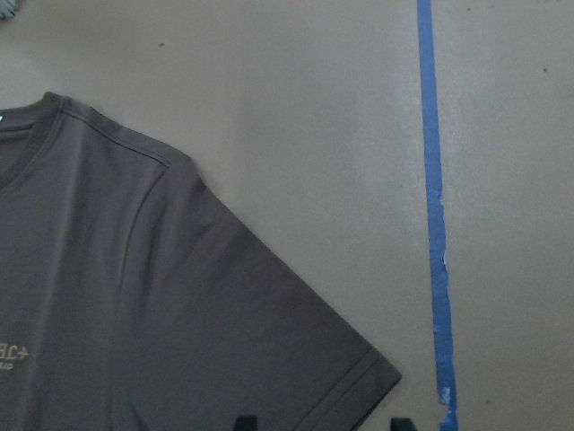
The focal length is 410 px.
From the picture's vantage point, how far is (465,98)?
0.282 m

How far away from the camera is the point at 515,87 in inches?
10.93

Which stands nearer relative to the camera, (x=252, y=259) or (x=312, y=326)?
(x=312, y=326)

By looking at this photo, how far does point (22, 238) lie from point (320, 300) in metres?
0.235

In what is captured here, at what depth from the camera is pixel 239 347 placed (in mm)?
259

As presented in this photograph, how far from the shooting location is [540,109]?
26.9 cm

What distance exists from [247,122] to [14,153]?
204mm

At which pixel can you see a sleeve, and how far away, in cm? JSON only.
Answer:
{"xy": [297, 359], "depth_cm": 24.9}

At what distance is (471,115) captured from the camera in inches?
10.91

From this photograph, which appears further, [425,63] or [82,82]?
[82,82]

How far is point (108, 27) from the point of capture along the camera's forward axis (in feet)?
1.227

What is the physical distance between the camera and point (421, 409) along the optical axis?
8.96 inches

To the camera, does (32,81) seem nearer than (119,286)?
No

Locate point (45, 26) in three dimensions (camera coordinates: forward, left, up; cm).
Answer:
(39.1, 23.0, 17.8)

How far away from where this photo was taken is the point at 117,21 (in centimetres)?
37.4

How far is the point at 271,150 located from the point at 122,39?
0.184 m

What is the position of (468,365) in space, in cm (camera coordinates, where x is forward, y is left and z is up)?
(23.0, -10.0, -8.4)

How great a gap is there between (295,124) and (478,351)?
7.40 inches
